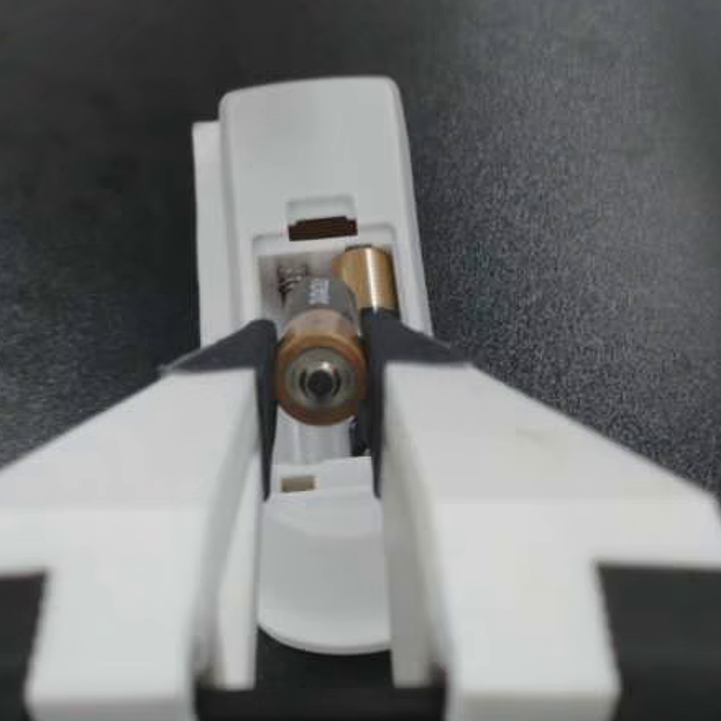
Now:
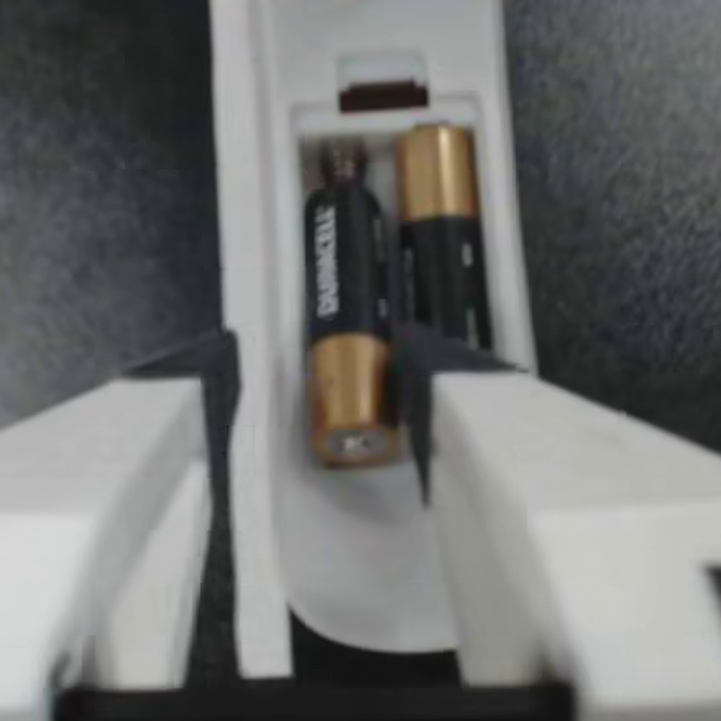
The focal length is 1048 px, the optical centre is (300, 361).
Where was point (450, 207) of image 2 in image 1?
[376, 303]
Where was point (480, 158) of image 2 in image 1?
[396, 268]
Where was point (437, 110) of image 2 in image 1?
[363, 237]
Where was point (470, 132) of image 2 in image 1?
[388, 252]
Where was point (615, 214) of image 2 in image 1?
[513, 322]
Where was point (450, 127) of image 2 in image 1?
[373, 248]
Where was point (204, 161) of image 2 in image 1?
[189, 293]
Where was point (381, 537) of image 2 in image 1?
[326, 550]
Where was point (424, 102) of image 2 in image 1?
[353, 232]
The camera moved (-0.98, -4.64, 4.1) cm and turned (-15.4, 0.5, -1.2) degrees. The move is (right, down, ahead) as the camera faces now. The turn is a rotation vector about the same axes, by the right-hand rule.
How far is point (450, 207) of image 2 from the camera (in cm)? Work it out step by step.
In image 1: (376, 303)
Lens distortion: small
Without the rotation = (376, 303) rotated by (15.4, -0.5, 1.2) degrees = (375, 11)
Shift in y = 11 - 207 = -196 px
Pixels from centre = 11 - 361 = -350 px
Depth = (focal length · move down - pixels from centre · move ahead) / shift = (1048 · (-4.64) - (-350) · 4.1) / (-196) = (-4862.72 - (-1435)) / (-196) = -3427.72 / (-196) = 17.5 cm
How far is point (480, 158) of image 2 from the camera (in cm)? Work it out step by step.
In image 1: (396, 268)
Lens distortion: small
Without the rotation = (396, 268) rotated by (15.4, -0.5, 1.2) degrees = (398, -28)
Shift in y = -28 - 158 = -186 px
Pixels from centre = -28 - 361 = -389 px
Depth = (focal length · move down - pixels from centre · move ahead) / shift = (1048 · (-4.64) - (-389) · 4.1) / (-186) = (-4862.72 - (-1594.9)) / (-186) = -3267.82 / (-186) = 17.6 cm
